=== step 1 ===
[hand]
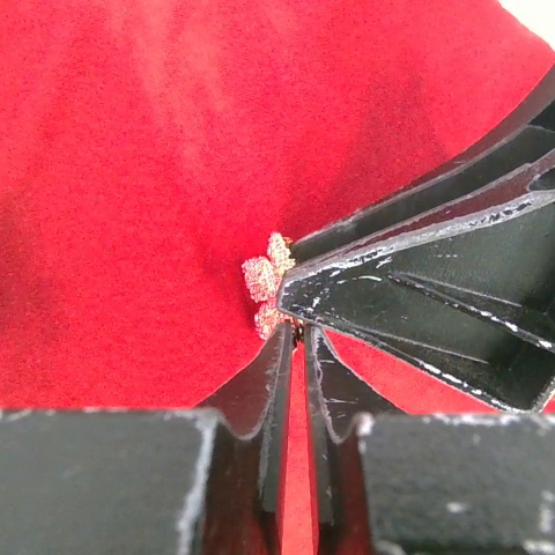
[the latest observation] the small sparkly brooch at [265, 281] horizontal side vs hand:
Left
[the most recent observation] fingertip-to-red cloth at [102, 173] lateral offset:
Left: 2.7 inches
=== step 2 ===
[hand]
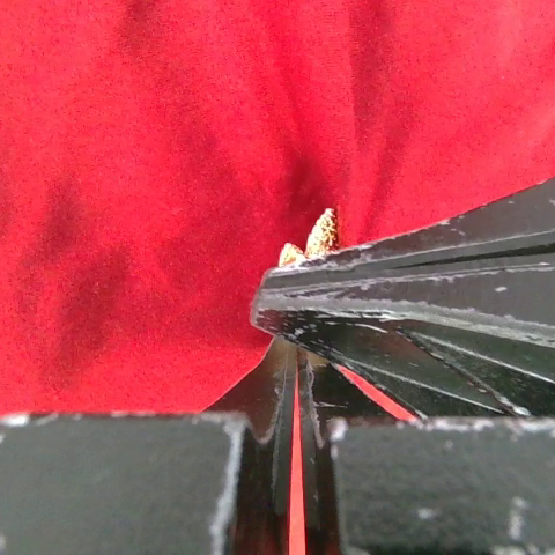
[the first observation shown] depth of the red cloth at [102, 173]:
6.1 inches
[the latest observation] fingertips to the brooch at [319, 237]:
1.3 inches
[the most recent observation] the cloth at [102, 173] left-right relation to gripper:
Left
